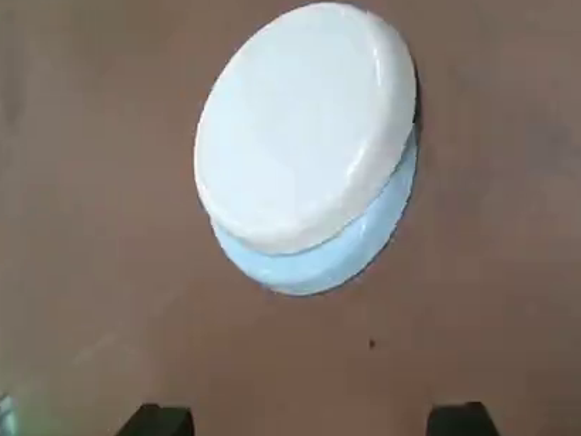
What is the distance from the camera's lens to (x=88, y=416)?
0.536m

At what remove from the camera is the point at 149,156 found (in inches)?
20.69

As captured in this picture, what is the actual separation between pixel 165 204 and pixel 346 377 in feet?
0.785

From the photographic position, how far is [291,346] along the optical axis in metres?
0.381

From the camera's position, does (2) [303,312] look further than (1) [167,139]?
No

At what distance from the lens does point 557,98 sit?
0.282m

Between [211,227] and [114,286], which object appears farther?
[114,286]

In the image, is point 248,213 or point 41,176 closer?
point 248,213

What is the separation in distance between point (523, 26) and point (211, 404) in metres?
0.342

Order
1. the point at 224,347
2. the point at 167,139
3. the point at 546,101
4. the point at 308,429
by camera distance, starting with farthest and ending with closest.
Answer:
the point at 167,139, the point at 224,347, the point at 308,429, the point at 546,101

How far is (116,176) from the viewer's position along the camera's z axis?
558mm

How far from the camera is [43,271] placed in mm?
631

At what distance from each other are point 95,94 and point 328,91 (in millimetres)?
349

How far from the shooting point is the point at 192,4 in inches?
20.17

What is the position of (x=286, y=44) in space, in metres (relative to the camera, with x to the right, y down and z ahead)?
(-0.002, -0.115, 0.372)

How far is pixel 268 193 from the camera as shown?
0.363 metres

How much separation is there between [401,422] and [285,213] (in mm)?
148

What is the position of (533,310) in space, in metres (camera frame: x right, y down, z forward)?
(0.128, 0.049, 0.275)

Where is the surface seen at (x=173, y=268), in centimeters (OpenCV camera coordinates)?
(-9.9, 4.3, 48.0)

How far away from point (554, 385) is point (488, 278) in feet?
0.215

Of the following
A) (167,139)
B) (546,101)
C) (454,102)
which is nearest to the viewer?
(546,101)

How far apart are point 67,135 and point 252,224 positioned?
35.7 cm

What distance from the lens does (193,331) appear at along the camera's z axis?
17.79 inches
